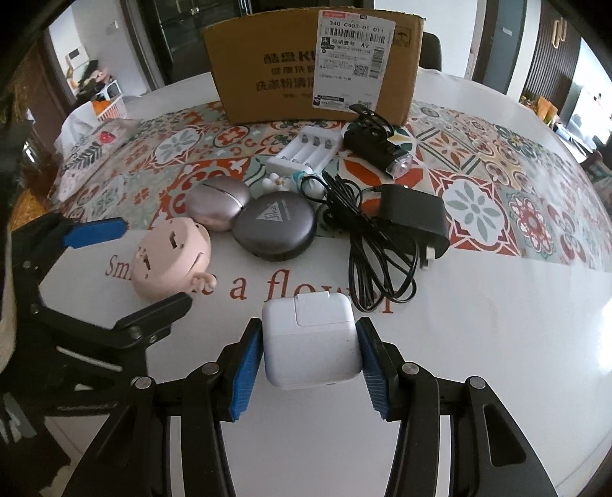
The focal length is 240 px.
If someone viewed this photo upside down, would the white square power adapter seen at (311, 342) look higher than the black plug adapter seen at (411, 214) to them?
yes

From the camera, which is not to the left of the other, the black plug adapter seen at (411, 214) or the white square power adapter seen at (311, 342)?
the black plug adapter

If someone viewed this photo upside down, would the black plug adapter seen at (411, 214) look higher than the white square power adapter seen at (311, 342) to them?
no

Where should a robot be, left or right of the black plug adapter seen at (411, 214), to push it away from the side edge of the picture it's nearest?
right

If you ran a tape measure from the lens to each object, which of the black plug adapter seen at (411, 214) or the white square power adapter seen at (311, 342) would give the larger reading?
the black plug adapter

